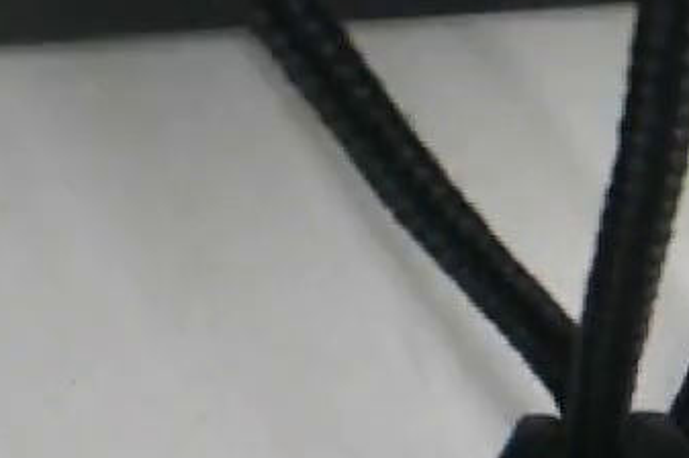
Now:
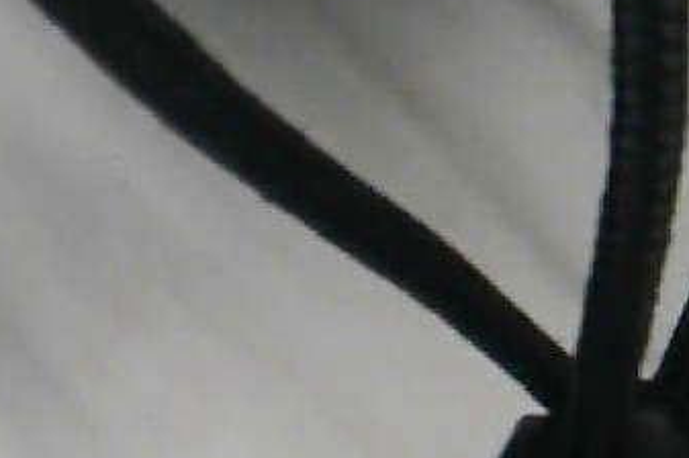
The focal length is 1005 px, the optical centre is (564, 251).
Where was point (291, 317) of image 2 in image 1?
out of view
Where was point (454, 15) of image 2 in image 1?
[279, 190]
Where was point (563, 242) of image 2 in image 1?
out of view
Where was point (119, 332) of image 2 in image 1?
out of view
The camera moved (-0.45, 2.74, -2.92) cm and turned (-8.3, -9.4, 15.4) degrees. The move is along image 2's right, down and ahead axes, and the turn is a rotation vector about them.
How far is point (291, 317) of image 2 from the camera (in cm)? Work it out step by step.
Same point in image 1: out of view, so can't triangulate
Estimated depth ≈ 27.1 cm
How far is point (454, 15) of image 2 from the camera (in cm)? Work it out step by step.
Same point in image 1: (279, 190)
Lens distortion: small
Without the rotation = (279, 190) rotated by (8.3, 9.4, -15.4) degrees = (421, 103)
Parallax in y = 103 − 15 = 88 px
Pixels from centre = 103 − 251 = -148 px
Depth = (focal length × move down − pixels from centre × move ahead) / parallax = (1005 × 2.74 − (-148) × (-2.92)) / 88 = (2753.7 − 432.16) / 88 = 2321.54 / 88 = 26.4 cm
